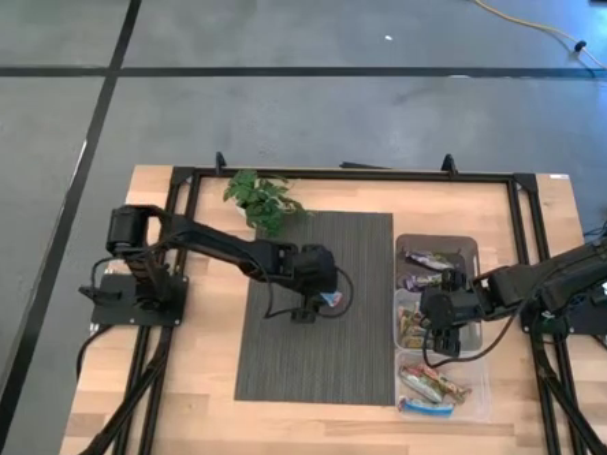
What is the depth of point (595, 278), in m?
0.82
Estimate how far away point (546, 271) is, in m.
0.72
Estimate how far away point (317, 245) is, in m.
1.00
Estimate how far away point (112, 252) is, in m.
0.70
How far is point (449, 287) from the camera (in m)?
0.92
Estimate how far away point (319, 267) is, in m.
0.85
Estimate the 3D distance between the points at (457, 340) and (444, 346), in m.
0.03
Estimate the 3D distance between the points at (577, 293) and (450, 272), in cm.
25.0
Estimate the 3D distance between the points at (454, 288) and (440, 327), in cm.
8.5
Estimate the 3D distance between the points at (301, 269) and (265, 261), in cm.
7.9
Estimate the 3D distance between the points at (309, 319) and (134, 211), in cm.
42.3
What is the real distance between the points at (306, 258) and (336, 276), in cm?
11.1
